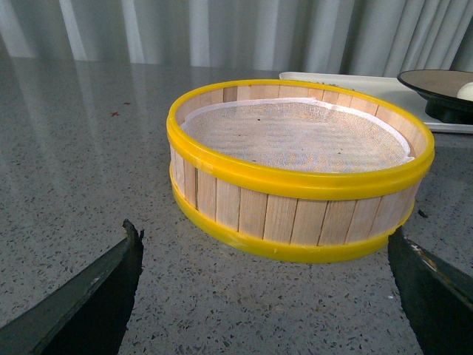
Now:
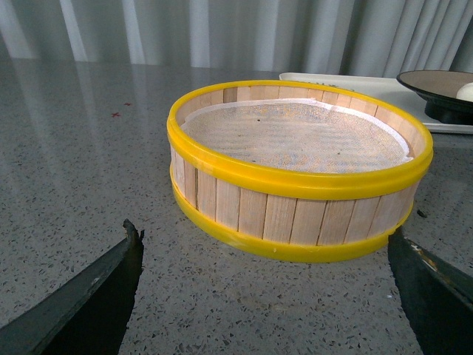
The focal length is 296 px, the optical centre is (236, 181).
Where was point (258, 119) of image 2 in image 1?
[258, 118]
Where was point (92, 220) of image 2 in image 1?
[91, 220]
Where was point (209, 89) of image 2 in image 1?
[209, 89]
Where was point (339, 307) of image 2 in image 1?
[340, 308]
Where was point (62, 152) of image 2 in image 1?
[61, 152]
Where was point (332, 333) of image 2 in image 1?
[333, 335]
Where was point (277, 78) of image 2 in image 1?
[277, 78]
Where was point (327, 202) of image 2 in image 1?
[328, 202]
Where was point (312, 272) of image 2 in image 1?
[312, 273]
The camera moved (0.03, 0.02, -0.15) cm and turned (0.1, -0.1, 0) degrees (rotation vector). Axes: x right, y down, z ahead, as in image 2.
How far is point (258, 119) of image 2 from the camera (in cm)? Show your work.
In image 1: (258, 118)
Lens distortion: small
With the camera's turn undone = (258, 118) rotated by (-0.1, 0.1, 0) degrees = (259, 119)
Disparity in x = 259 − 258 = 1 px, too small to triangulate
Depth ≈ 34.6 cm
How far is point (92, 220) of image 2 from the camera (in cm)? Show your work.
In image 1: (91, 220)
Lens distortion: small
With the camera's turn undone = (91, 220) rotated by (-0.1, 0.1, 0) degrees = (92, 220)
Disparity in x = 92 − 92 = 0 px, too small to triangulate
Depth ≈ 22.6 cm
